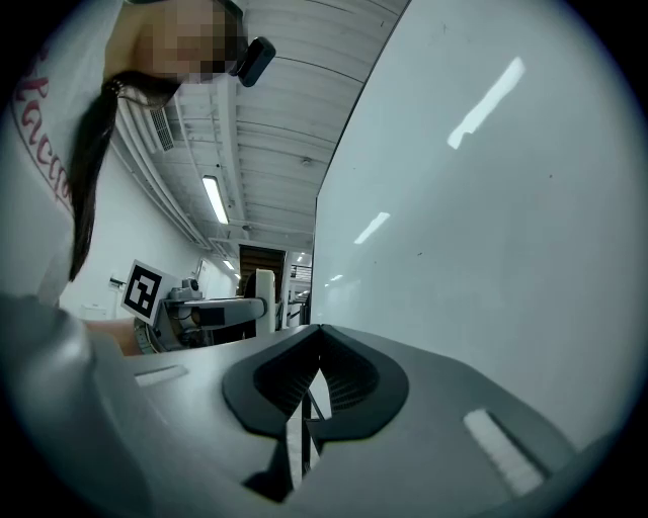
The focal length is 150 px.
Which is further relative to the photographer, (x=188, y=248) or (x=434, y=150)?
(x=188, y=248)

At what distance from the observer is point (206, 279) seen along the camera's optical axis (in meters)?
3.867

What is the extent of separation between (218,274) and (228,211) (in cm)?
283.1

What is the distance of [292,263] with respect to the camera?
3.761 meters

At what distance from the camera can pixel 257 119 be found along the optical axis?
1160 mm

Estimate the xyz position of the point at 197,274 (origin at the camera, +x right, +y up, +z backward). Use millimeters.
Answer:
(-3400, -511, -3397)

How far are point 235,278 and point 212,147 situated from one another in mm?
4334

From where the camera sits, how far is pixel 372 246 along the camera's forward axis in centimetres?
22.8

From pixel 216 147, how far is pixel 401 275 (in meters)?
2.253

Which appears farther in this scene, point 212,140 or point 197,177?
point 197,177

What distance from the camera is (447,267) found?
0.355ft

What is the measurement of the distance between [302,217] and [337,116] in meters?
1.841

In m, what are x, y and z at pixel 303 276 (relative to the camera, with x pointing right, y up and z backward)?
(-0.564, -0.549, -3.932)

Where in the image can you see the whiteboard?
(487, 223)

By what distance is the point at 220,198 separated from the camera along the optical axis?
178.2 cm

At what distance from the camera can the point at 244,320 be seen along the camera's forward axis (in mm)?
150

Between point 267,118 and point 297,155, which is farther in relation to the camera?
point 297,155

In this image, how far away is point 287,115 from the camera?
115.6 cm
